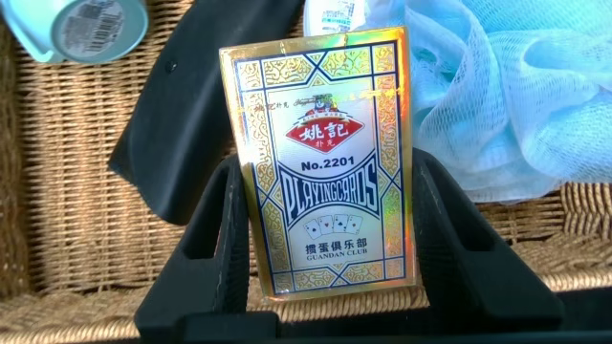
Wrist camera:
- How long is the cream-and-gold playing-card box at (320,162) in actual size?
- 9.0 centimeters
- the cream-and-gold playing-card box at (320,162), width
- 5.5 centimeters
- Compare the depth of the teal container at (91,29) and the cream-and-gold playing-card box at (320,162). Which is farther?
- the teal container
